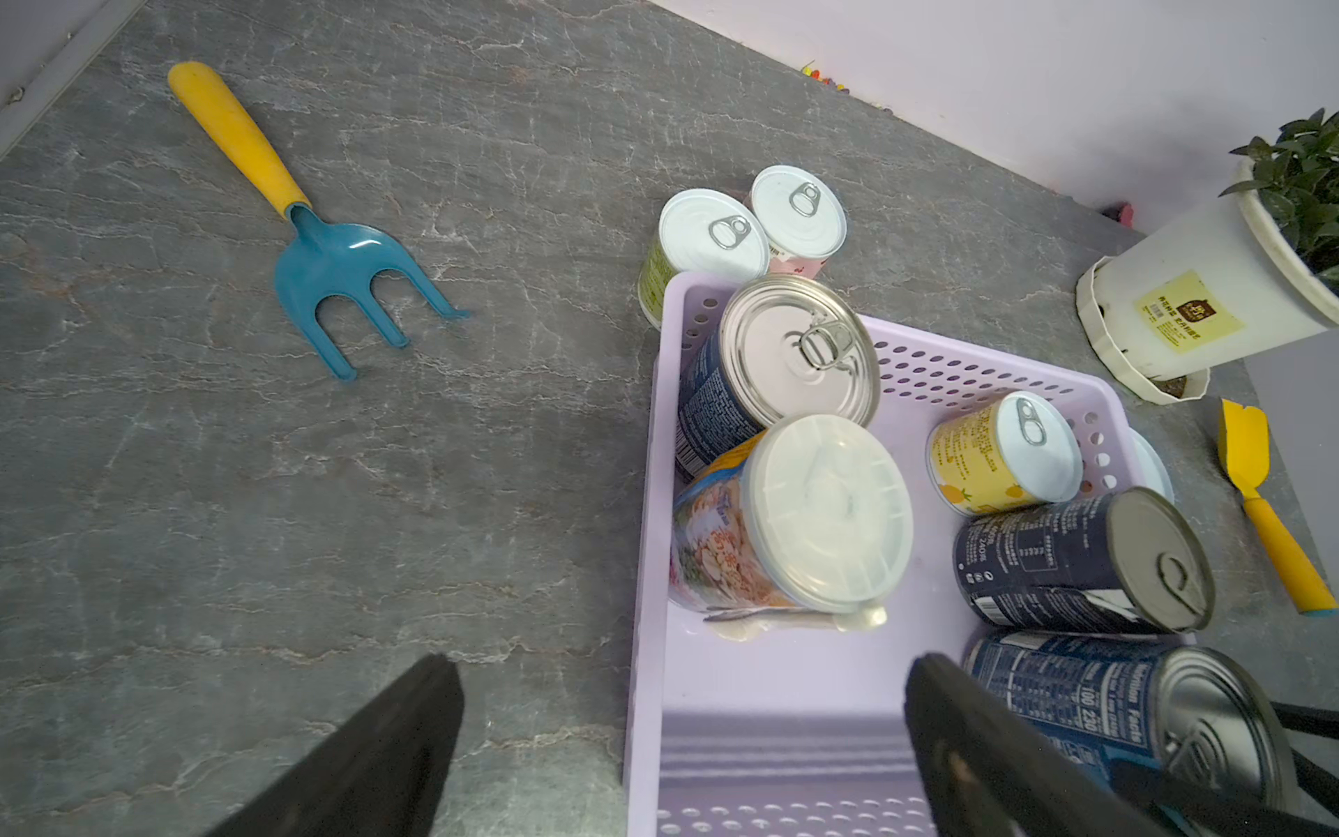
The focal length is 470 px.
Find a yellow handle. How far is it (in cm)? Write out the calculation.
Pixel: (202, 91)
Edges: (179, 63), (294, 203)
Size in pixels = sqrt((294 - 179)^2 + (203 - 63)^2) = 181 px
Actual size: about 10.0 cm
Depth = focal length * actual size / size in pixels = 470 * 10.0 / 181 = 26.0 cm
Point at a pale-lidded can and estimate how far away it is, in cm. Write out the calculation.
Pixel: (708, 236)
Edges: (639, 275), (754, 217)
Size in pixels = sqrt((754 - 639)^2 + (275 - 217)^2) = 129 px
Actual size: about 8.4 cm
Depth = focal length * actual size / size in pixels = 470 * 8.4 / 129 = 30.6 cm
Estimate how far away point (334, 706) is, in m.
0.217
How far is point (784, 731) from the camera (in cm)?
27.1
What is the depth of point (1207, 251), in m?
0.407
